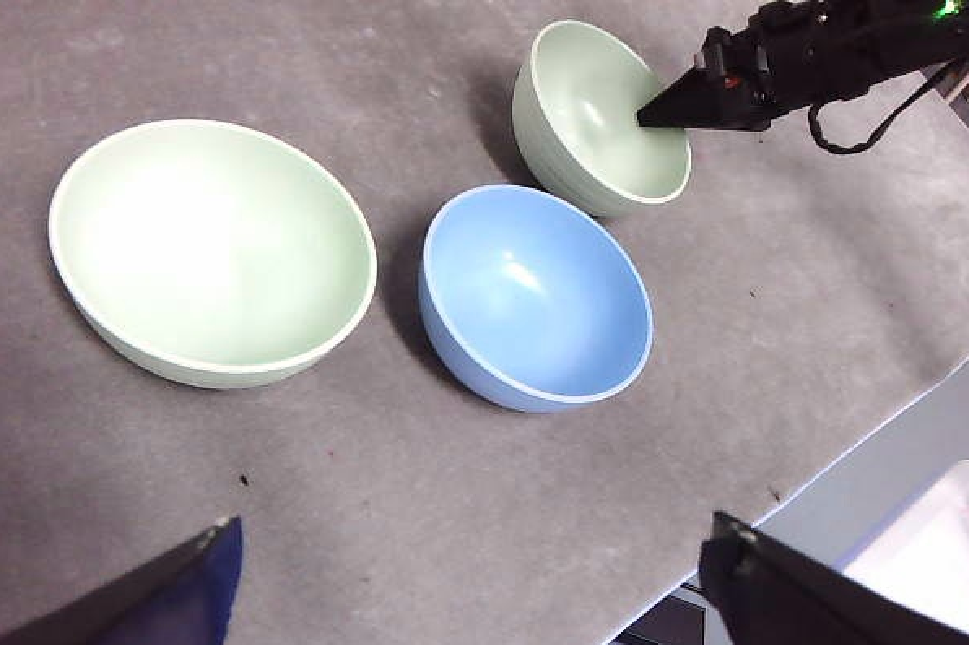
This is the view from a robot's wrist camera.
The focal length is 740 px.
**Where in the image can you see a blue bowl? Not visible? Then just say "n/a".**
(537, 296)

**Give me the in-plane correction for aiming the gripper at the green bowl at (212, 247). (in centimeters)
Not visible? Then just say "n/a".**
13.4 left, 0.8 up

